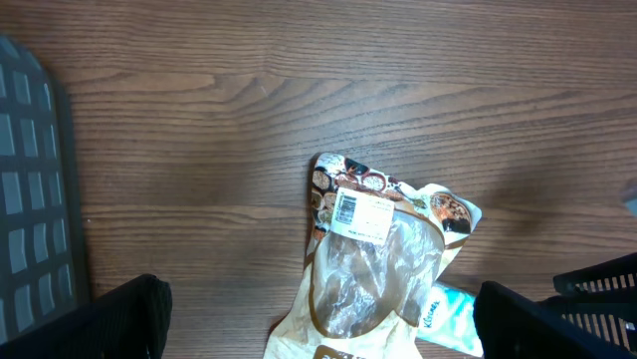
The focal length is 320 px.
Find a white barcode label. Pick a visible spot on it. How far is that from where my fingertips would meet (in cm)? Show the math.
Where the fingertips would meet: at (317, 295), depth ≈ 9.5 cm
White barcode label: at (363, 210), depth ≈ 27.1 cm
Forward = object depth - fingertip depth = 27.1 - 9.5 = 17.6 cm
Right of the fingertips ≈ 3.7 cm
Down from the fingertips ≈ -0.9 cm
Total distance = √(forward² + right² + down²) = √(17.6² + 3.7² + (-0.9)²) = 18.0 cm
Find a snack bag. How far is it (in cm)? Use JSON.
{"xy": [392, 229], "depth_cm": 27.1}
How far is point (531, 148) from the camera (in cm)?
33.4
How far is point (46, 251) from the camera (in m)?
0.226
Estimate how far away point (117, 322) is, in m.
0.075
